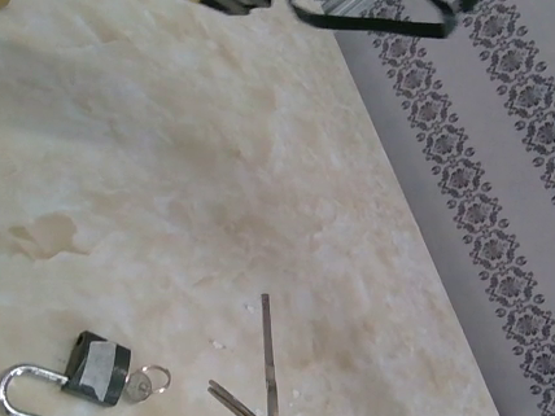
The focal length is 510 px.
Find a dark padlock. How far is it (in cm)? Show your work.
Pixel: (97, 362)
Edges: (69, 358), (126, 379)
Size in the image = √((126 - 69)² + (379 - 358)²) = 61 px
Real size ≈ 3.1 cm
Depth = focal length · real size / size in the image = 510 · 3.1 / 61 = 25.9 cm
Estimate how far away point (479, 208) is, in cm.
76.5
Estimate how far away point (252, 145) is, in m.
0.488
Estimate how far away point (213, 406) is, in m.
0.323
